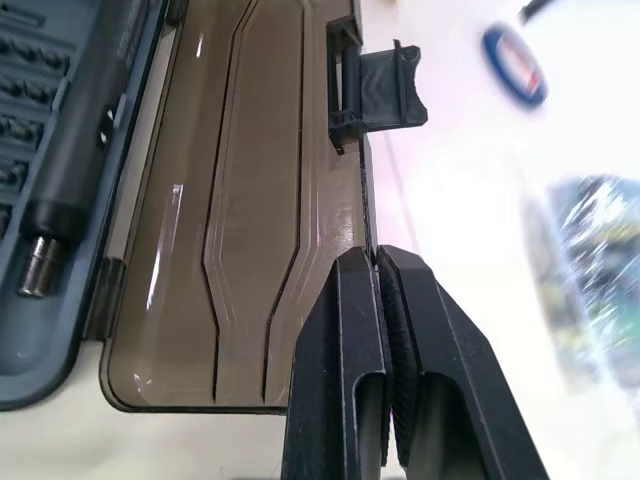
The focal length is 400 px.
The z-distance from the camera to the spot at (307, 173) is 14.2 centimetres.
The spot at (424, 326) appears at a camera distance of 6.5 centimetres.
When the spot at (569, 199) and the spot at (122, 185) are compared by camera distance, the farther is the spot at (569, 199).
